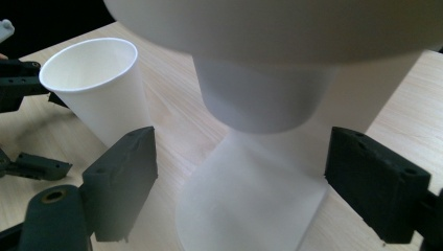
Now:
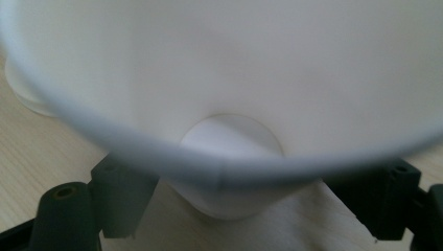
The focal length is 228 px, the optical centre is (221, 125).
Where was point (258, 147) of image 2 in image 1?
out of view
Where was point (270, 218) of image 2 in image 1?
out of view
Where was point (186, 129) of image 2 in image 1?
out of view
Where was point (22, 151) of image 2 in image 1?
out of view
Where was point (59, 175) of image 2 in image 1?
out of view
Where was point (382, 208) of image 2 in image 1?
on the gripper
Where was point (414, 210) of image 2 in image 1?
on the gripper
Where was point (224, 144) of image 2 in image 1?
out of view
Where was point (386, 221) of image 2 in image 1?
on the gripper
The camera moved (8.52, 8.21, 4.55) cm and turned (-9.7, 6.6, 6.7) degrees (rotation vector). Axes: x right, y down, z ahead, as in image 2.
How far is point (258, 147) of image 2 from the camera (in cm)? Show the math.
In image 1: out of view, so can't triangulate
Depth by eye ≈ 9.7 cm
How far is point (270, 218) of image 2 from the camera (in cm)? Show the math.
In image 1: out of view, so can't triangulate
Depth by eye ≈ 10.4 cm
